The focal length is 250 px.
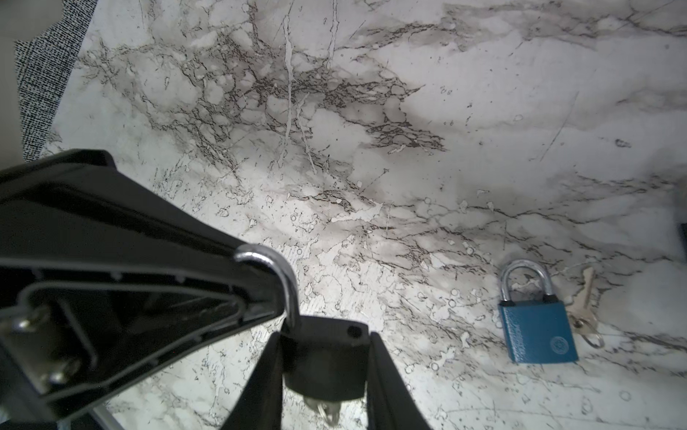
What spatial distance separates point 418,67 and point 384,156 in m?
0.080

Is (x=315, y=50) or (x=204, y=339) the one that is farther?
(x=315, y=50)

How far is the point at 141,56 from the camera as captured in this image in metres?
0.314

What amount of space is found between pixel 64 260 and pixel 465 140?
23.4 cm

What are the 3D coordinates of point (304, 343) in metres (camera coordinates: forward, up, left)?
(0.085, -0.041, 0.014)

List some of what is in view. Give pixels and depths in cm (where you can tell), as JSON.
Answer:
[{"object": "key", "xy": [329, 409]}, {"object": "black padlock", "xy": [325, 361], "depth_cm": 8.5}, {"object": "blue padlock", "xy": [537, 330], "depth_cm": 17.2}]

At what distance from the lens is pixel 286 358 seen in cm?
8.7

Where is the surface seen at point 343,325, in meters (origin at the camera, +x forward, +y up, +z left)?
(0.093, -0.038, 0.000)

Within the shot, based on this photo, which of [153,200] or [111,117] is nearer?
[153,200]

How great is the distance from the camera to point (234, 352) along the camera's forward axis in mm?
242

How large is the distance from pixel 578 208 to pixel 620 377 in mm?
103

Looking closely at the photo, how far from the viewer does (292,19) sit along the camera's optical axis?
25.7 centimetres

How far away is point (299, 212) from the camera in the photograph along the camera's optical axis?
0.776ft

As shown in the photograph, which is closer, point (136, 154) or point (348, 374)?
point (348, 374)

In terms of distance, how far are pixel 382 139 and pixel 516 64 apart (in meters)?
0.116

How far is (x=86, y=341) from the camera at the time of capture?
0.075 m

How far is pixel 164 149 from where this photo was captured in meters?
0.288

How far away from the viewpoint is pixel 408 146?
216 mm
